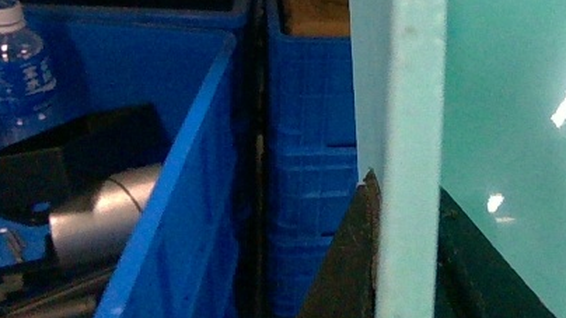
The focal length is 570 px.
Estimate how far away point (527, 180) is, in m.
0.15
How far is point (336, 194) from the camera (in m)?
0.75
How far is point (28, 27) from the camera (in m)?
0.64
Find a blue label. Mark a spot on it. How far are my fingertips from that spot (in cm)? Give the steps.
Where the fingertips would meet: at (407, 204), depth ~ 10.0 cm
Blue label: at (23, 86), depth ~ 57.8 cm
Ahead = object depth - fingertip depth = 57.8 - 10.0 = 47.8 cm
Right of the fingertips ~ -34.8 cm
Down from the fingertips ~ -1.2 cm
Total distance = sqrt(ahead**2 + right**2 + down**2) = sqrt(47.8**2 + (-34.8)**2 + (-1.2)**2) = 59.1 cm
